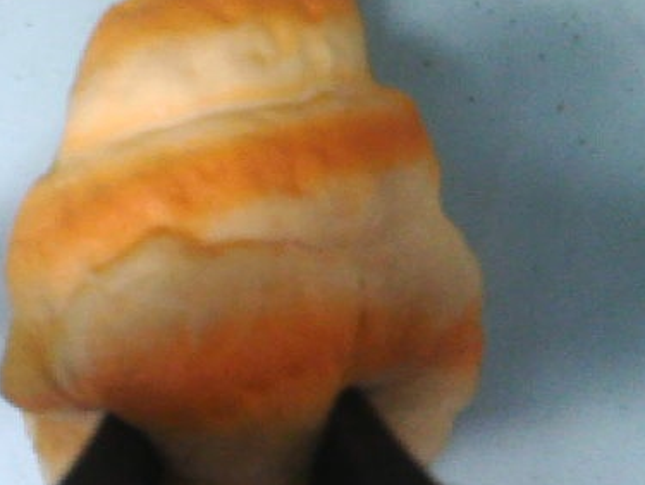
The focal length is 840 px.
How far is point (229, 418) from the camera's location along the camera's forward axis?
3.97 inches

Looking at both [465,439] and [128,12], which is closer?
[128,12]

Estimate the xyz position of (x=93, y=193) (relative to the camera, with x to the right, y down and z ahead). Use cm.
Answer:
(-3.0, -0.6, 10.7)

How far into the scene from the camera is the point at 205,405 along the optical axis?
100 mm

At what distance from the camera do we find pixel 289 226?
0.106m

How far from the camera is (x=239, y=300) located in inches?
3.98

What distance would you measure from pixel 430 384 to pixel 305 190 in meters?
0.037

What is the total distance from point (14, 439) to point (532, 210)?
10.3 cm

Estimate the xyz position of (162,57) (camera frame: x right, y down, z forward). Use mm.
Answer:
(-22, -25, 112)

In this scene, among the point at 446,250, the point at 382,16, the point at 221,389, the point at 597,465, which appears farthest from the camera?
the point at 597,465

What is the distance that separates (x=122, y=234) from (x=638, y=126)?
100 mm

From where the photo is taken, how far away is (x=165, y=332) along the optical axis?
3.91 inches

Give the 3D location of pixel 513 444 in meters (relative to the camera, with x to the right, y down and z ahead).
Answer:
(0.036, 0.038, 0.167)

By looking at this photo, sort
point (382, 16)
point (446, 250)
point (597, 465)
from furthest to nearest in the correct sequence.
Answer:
point (597, 465) > point (382, 16) > point (446, 250)

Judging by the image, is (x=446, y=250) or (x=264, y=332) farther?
(x=446, y=250)

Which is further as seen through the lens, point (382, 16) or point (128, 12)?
point (382, 16)

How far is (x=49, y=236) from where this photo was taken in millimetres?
108

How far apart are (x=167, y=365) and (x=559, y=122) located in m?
0.092

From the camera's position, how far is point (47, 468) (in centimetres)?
11.8

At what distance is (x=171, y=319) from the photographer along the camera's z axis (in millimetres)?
100

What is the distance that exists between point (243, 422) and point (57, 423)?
29mm

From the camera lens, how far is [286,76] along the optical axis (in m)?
0.113
